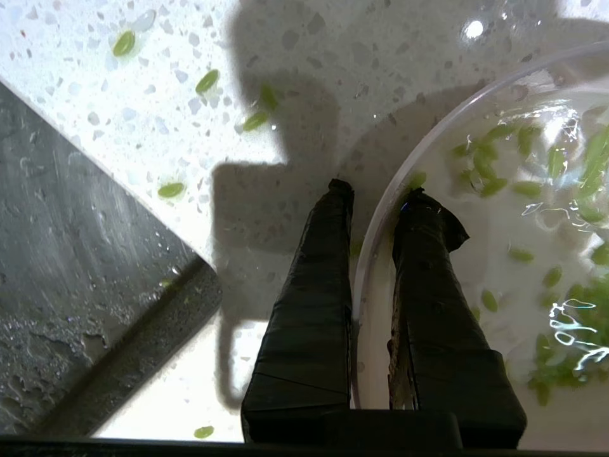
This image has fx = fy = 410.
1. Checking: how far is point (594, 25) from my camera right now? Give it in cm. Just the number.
11.7
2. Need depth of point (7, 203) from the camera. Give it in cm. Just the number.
38.2
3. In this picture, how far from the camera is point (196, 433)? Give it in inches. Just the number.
6.8
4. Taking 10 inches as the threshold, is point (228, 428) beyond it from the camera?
nope
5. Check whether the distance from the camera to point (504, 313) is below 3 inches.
nope
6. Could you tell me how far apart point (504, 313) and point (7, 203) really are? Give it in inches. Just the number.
16.4
